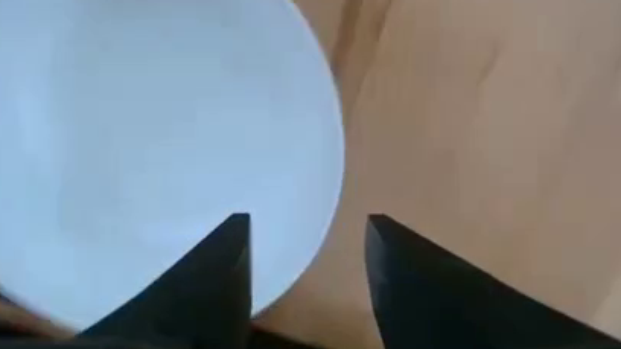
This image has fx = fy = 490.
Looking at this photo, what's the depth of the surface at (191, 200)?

Around 18.5 cm

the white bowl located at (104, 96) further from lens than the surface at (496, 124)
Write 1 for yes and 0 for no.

0

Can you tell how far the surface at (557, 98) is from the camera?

Around 20.2 cm

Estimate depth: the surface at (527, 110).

Around 20.4 cm

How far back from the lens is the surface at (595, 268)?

Around 23.0 cm

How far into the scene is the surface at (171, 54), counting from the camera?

Around 17.1 cm

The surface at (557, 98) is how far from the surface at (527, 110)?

Around 1.2 cm

